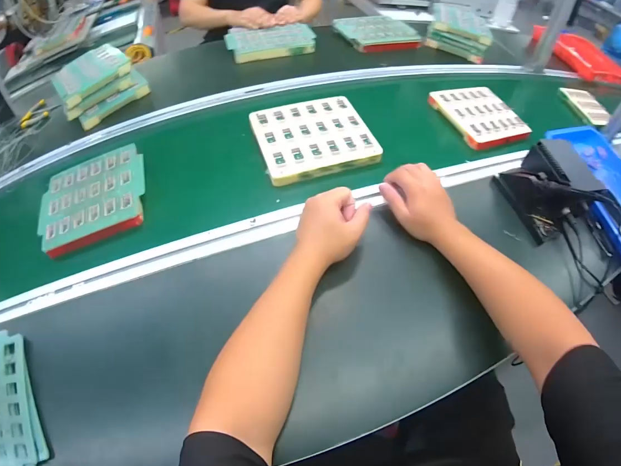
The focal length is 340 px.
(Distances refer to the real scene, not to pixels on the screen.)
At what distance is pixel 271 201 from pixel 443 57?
695 mm

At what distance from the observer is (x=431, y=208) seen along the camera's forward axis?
1.472ft

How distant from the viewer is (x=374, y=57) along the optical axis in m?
0.787

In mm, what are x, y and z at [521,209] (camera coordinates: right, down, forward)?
(387, -45, 537)

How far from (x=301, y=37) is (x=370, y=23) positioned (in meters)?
0.227

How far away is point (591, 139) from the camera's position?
0.656 metres

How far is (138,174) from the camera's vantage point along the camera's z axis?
1.729ft

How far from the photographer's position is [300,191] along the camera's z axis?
0.574 meters

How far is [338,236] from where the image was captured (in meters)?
0.413

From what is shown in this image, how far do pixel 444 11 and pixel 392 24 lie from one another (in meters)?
0.187

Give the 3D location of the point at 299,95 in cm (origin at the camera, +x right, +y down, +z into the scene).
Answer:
(-2.8, -30.3, 70.7)

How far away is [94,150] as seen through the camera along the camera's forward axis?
555 mm

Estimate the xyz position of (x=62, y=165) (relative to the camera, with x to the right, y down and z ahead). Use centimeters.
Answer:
(-48.7, -13.4, 52.6)

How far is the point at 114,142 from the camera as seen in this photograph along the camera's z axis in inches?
22.77

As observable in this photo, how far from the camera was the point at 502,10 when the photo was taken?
960mm
